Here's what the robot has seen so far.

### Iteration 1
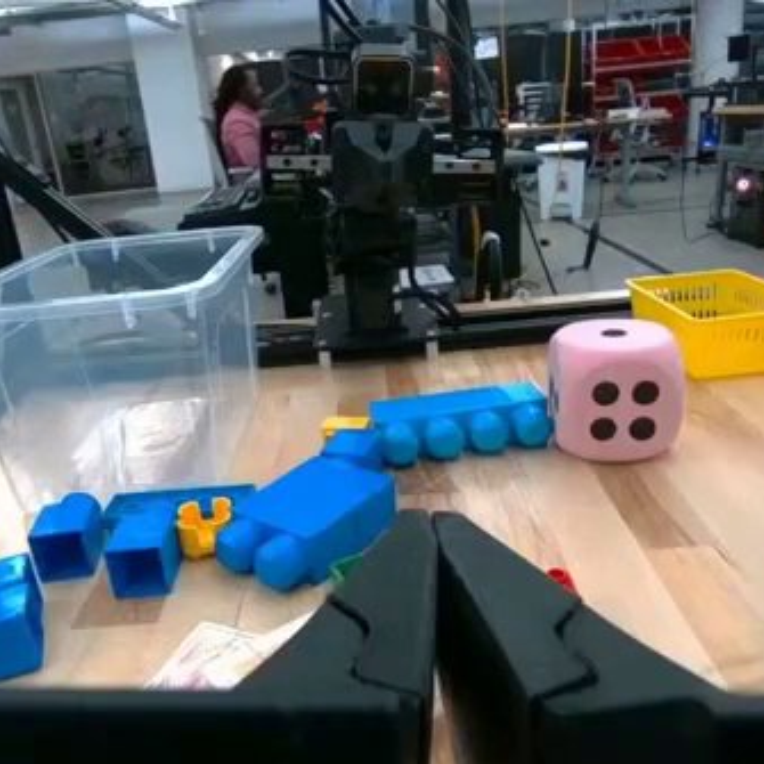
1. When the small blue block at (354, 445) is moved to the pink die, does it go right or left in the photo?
right
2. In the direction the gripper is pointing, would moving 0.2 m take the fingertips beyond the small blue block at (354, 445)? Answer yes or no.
no
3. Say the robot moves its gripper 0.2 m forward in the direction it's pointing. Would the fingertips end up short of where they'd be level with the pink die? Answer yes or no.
yes

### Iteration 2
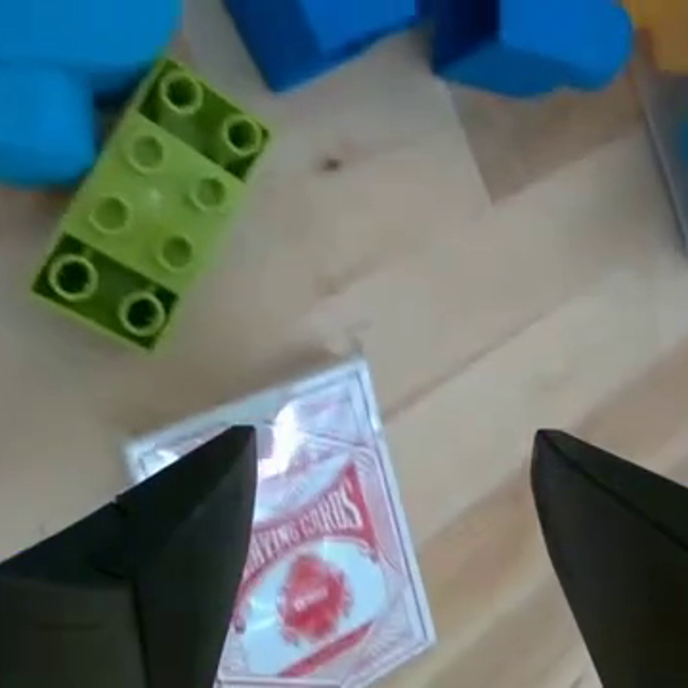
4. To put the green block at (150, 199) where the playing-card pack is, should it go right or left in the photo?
right
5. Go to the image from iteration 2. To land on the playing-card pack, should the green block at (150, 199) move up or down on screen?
down
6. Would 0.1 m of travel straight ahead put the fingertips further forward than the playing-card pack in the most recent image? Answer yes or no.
yes
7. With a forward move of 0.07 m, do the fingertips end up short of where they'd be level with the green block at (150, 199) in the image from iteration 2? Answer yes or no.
no
